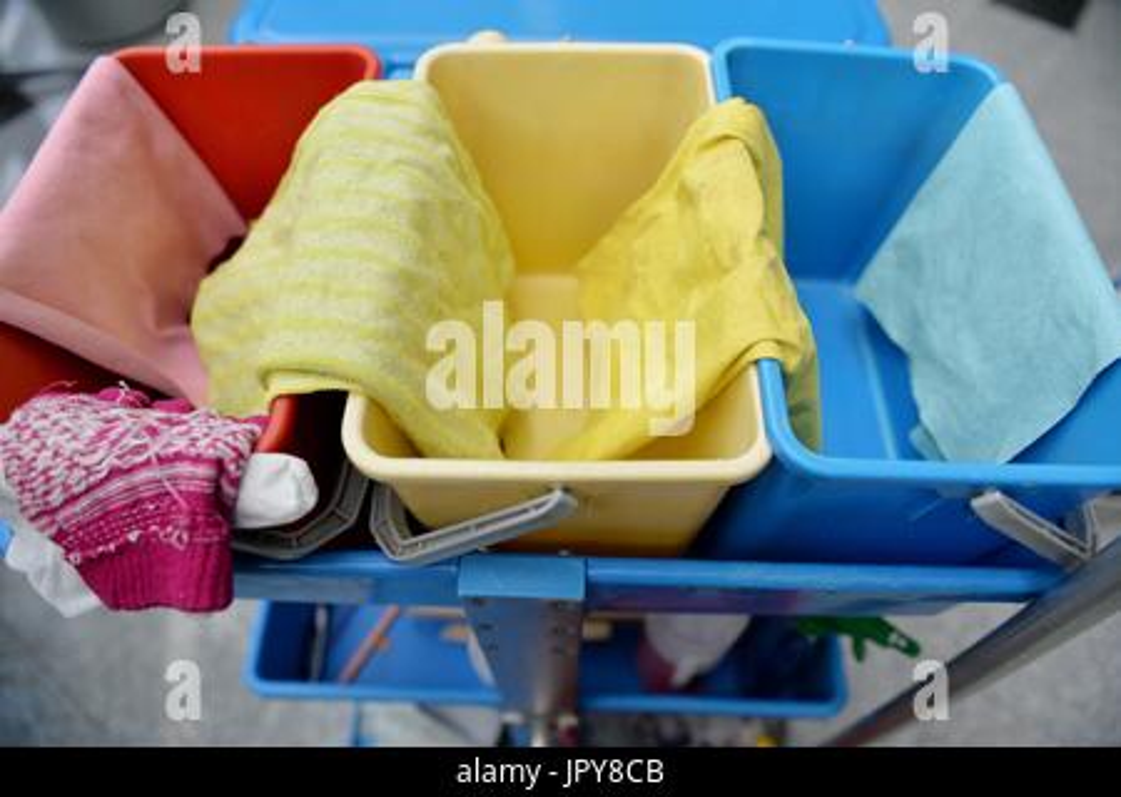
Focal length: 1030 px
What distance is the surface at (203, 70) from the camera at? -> About 56.9 centimetres
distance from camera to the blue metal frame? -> About 48.0 centimetres
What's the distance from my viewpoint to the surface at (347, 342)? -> About 44.3 centimetres
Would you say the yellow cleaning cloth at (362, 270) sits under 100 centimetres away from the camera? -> Yes
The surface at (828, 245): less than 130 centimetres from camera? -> Yes
